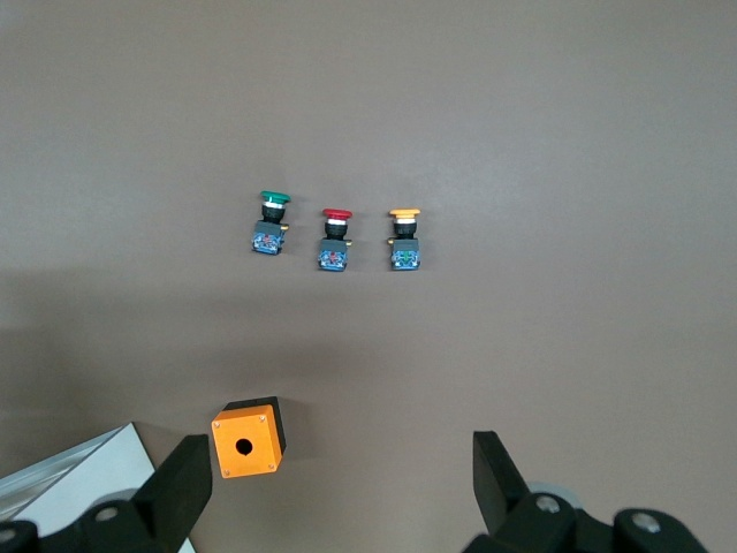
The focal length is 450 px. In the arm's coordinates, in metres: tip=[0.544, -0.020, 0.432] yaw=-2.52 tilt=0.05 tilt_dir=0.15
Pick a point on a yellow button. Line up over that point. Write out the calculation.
Yellow button: pixel (404, 237)
Where the gripper would land: (375, 292)
Offset right in the picture ≈ 0.039 m
Offset up in the picture ≈ 0.073 m
Picture right, in the arm's axes = (cos(yaw), sin(yaw)) = (cos(-2.52), sin(-2.52)) = (-0.813, -0.582)
Picture up, in the arm's axes = (-sin(yaw), cos(yaw)) = (0.582, -0.813)
Move = offset right * picture right + offset up * picture up = 0.039 * (-0.813, -0.582) + 0.073 * (0.582, -0.813) = (0.011, -0.082) m
New position = tip + move = (0.544, -0.020) + (0.011, -0.082) = (0.555, -0.102) m
Length of the move = sqrt(0.011^2 + (-0.082)^2) = 0.083 m
Lined up before moving (within 0.02 m)? 0.083 >= 0.02, so no
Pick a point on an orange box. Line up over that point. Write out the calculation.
Orange box: pixel (245, 438)
Where the gripper would land: (375, 292)
Offset right in the picture ≈ -0.165 m
Offset up in the picture ≈ -0.177 m
Picture right, in the arm's axes = (cos(yaw), sin(yaw)) = (cos(-2.52), sin(-2.52)) = (-0.813, -0.582)
Picture up, in the arm's axes = (-sin(yaw), cos(yaw)) = (0.582, -0.813)
Move = offset right * picture right + offset up * picture up = -0.165 * (-0.813, -0.582) + (-0.177) * (0.582, -0.813) = (0.031, 0.240) m
New position = tip + move = (0.544, -0.020) + (0.031, 0.240) = (0.575, 0.220) m
Length of the move = sqrt(0.031^2 + 0.240^2) = 0.242 m
Lined up before moving (within 0.02 m)? 0.242 >= 0.02, so no
